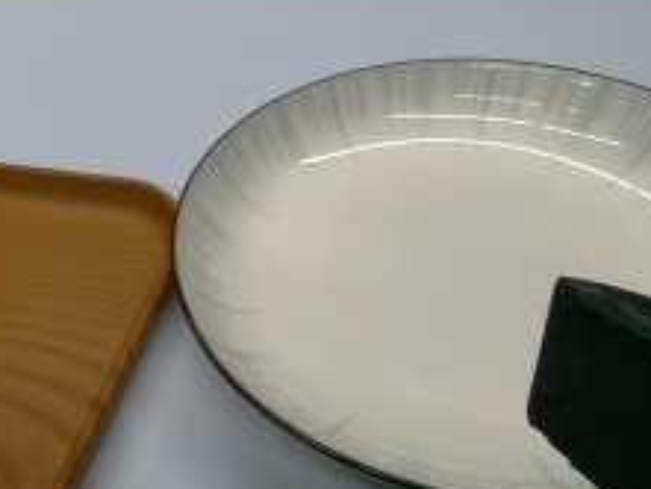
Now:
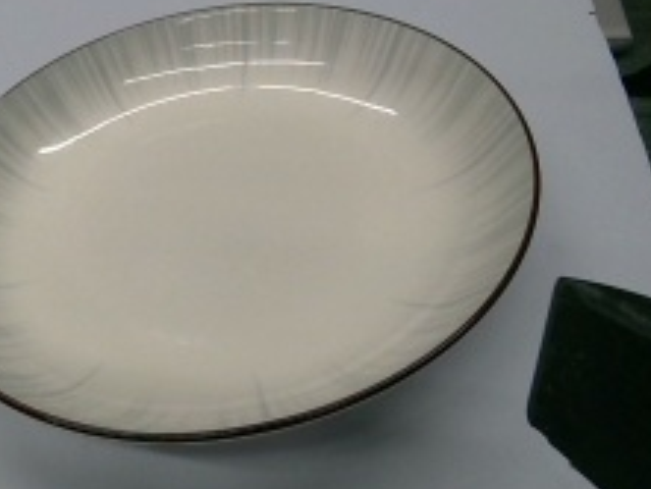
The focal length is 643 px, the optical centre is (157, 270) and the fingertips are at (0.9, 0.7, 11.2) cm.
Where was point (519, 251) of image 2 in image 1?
out of view
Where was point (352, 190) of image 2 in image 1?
[607, 266]
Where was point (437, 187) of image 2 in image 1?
out of view
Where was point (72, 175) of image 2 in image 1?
[298, 205]
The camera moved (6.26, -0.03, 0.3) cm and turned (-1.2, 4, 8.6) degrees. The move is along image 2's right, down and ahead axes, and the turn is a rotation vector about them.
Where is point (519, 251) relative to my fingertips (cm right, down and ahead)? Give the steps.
In image 1: out of view, so can't triangulate
Depth ≈ 14.4 cm
Right of the camera = (x − centre x) × depth ÷ focal length = (519 − 157) × 14.4 ÷ 643 = 8.1 cm
Down from the camera = (y − centre y) × depth ÷ focal length = (251 − 270) × 14.4 ÷ 643 = -0.4 cm
Offset = (right, down, depth) − fingertips = (8.1, -0.4, 14.4) − (0.9, 0.7, 11.2) = (7.2, -1.1, 3.2) cm
Between the fingers? no
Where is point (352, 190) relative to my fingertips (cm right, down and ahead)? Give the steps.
In image 1: (607, 266)
Lens distortion: small
Without the rotation = (607, 266) rotated by (1.2, -4, -8.6) degrees = (538, 192)
Disparity in x = 538 − 352 = 186 px
Pixels from centre = 538 − 157 = 381 px
Depth = (focal length × move right − pixels from centre × move ahead) ÷ disparity = (643 × 6.26 − 381 × 0.3) ÷ 186 = (4025.18 − 114.3) ÷ 186 = 3910.88 ÷ 186 = 21.0 cm
Right of the camera = (x − centre x) × depth ÷ focal length = (352 − 157) × 21.0 ÷ 643 = 6.4 cm
Down from the camera = (y − centre y) × depth ÷ focal length = (190 − 270) × 21.0 ÷ 643 = -2.6 cm
Offset = (right, down, depth) − fingertips = (6.4, -2.6, 21.0) − (0.9, 0.7, 11.2) = (5.5, -3.3, 9.8) cm
Between the fingers? no
